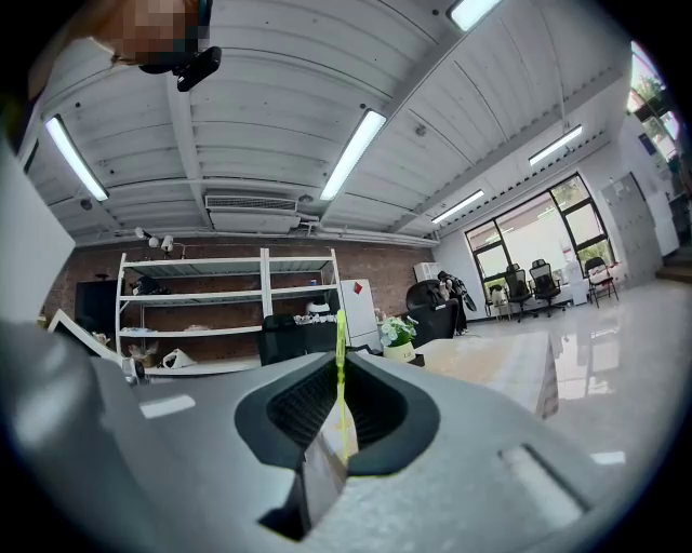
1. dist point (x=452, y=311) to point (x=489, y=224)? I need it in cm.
~418.6 cm
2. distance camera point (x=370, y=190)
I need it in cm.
~253.0 cm
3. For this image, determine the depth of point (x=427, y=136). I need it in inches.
~61.8 in
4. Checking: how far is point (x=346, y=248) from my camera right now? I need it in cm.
~339.6 cm
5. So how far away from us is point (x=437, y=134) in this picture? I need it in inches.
~60.0 in
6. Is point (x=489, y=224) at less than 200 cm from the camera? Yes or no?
No
